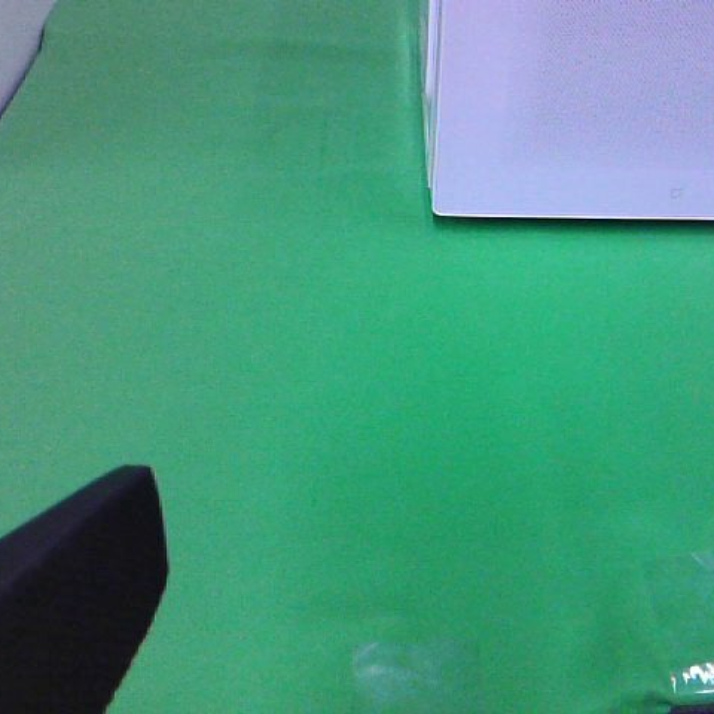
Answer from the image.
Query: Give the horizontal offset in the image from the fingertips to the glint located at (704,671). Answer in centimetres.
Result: right by 11.9 centimetres
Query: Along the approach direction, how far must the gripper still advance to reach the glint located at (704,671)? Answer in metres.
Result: ~0.172 metres
